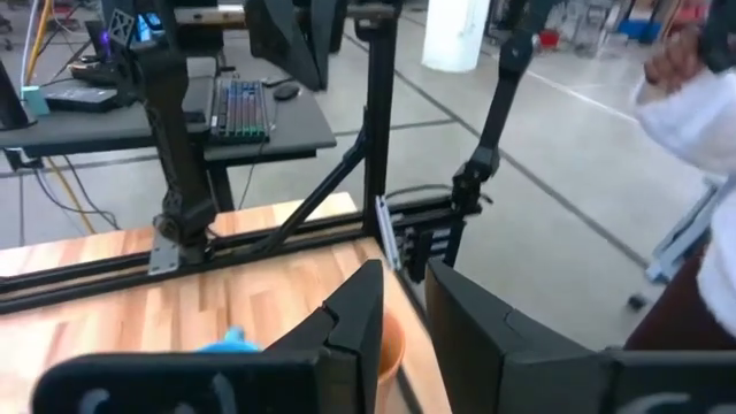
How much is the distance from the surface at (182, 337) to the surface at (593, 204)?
271.1 centimetres
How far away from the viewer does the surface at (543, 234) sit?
227.5 centimetres
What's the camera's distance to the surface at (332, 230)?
85.8 centimetres
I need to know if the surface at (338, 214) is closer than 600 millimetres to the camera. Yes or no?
no
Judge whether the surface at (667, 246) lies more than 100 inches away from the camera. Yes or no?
no
